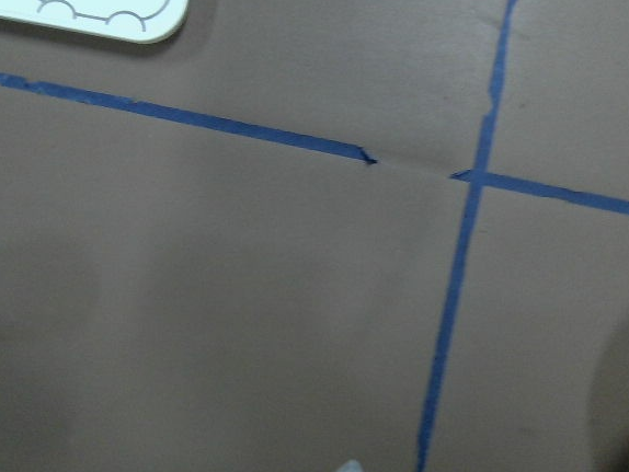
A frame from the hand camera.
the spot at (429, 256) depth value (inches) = 14
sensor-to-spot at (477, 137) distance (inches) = 14
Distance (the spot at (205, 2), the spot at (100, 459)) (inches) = 14
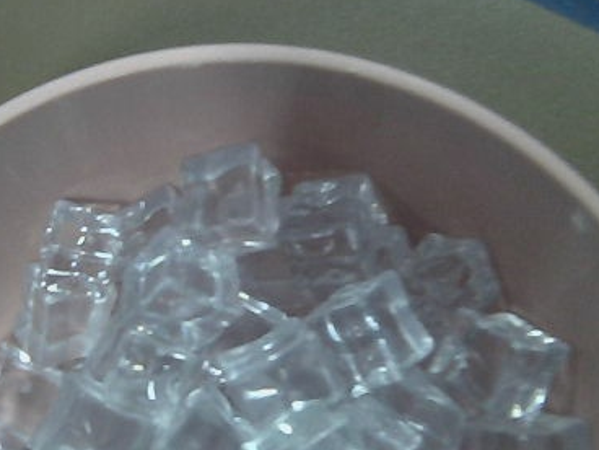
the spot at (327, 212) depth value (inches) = 8
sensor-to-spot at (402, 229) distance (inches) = 8
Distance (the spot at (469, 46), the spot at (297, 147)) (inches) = 4
